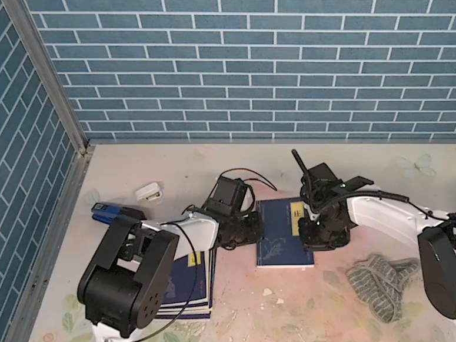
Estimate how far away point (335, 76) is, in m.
1.10
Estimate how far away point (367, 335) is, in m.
0.89
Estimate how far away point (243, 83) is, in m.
1.12
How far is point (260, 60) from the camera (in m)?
1.07
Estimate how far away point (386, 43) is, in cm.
103.0
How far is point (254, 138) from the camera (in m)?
1.27
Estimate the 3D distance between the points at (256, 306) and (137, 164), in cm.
53.4
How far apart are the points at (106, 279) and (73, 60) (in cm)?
72.0
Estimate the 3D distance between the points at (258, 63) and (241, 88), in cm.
8.6
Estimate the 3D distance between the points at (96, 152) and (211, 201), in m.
0.55
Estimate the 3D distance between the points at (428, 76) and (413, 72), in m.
0.04
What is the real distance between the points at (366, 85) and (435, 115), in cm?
23.8
